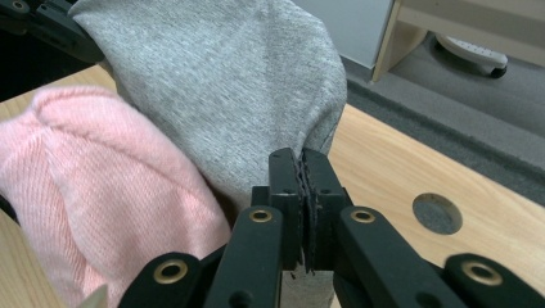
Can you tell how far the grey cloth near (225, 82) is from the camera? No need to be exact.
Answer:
0.16 metres.
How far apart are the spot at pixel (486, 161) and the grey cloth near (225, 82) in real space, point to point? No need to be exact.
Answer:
1.27 metres.
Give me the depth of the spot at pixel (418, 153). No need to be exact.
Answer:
0.35 metres.
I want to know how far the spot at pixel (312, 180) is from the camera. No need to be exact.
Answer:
0.09 metres.
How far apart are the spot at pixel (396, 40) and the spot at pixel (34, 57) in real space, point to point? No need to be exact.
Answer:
1.58 metres.
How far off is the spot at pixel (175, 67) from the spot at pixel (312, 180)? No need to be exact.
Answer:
0.12 metres.
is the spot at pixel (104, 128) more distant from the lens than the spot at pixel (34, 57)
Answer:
Nope.
